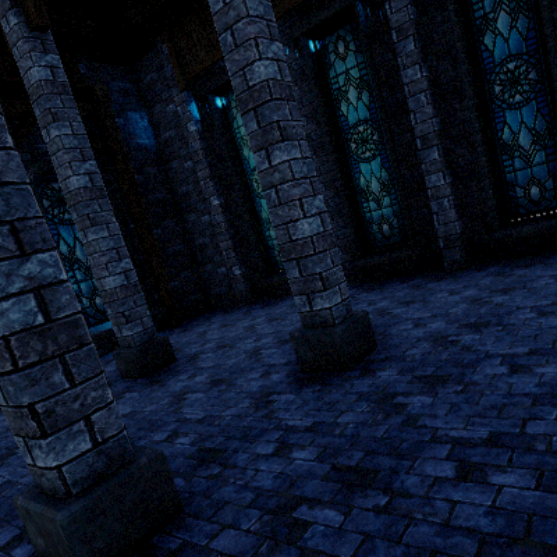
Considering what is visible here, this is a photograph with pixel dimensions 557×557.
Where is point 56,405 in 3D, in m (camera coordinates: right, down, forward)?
(-1.29, 0.75, 2.65)

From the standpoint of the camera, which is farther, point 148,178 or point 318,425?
point 148,178

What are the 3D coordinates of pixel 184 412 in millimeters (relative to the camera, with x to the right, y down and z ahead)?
(-1068, 1563, 5118)

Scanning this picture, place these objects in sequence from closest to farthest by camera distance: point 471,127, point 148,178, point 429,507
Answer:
point 429,507
point 471,127
point 148,178

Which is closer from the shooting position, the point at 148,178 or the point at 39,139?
the point at 39,139

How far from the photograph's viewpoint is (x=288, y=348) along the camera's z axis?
21.5ft

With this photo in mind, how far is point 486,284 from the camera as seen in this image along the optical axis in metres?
6.83

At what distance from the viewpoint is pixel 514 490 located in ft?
7.43

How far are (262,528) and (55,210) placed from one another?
410 inches

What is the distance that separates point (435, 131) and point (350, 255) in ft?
10.7

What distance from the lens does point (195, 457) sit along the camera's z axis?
3871 mm

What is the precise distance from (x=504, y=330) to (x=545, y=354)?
0.87 metres

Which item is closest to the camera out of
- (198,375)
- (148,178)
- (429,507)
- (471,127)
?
(429,507)

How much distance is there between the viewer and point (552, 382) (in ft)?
10.7

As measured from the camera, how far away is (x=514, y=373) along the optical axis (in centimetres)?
360

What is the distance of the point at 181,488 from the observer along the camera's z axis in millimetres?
3408

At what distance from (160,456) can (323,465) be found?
3.71 ft

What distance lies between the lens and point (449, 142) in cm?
841

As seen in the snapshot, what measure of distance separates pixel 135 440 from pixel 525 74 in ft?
27.1

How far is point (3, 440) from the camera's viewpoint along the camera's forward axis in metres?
6.21

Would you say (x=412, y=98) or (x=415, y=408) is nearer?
(x=415, y=408)

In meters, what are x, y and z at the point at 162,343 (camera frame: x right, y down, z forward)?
(-1.97, 1.14, 7.74)

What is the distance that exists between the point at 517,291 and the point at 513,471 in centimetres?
414
